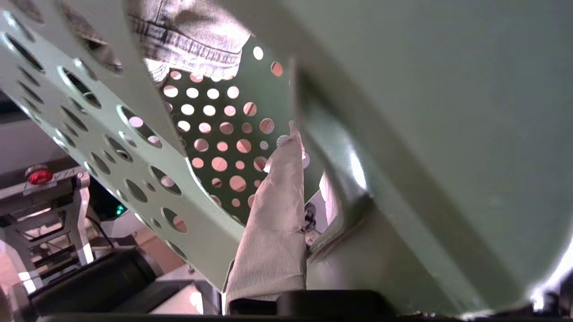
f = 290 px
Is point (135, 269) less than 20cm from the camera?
No.

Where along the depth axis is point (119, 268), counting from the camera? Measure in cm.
Roughly 44.9cm from the viewpoint.

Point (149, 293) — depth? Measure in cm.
Its depth is about 43.2cm.

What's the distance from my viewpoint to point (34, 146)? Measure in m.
It's 0.394m away.

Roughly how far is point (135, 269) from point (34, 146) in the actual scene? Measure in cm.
roughly 22.9cm

